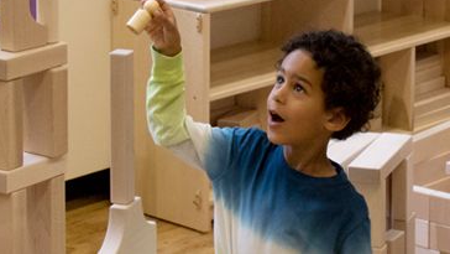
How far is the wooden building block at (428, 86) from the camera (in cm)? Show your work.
Opposite edges: (415, 87), (444, 84)
Actual size ≈ 11.6 cm
Apparent size = √((444 − 415)² + (87 − 84)²) = 29 px
Focal length ≈ 1230 px
Depth = focal length × actual size ÷ apparent size = 1230 × 11.6 ÷ 29 = 492.0 cm
